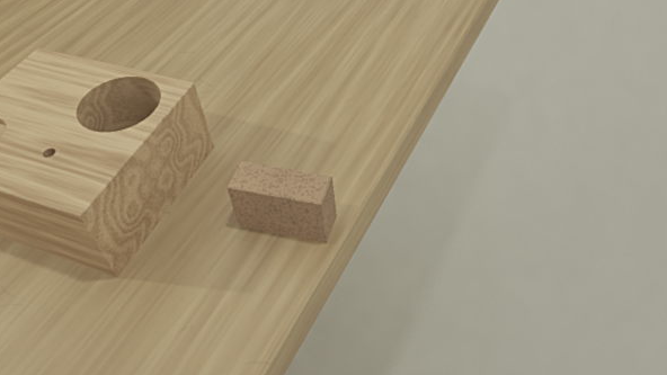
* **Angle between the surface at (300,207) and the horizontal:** 90°
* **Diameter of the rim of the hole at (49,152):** 0.7 cm
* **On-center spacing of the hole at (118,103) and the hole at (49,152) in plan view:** 4.9 cm
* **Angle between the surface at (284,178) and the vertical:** 90°
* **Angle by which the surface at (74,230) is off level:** 90°
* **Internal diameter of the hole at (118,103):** 5.0 cm
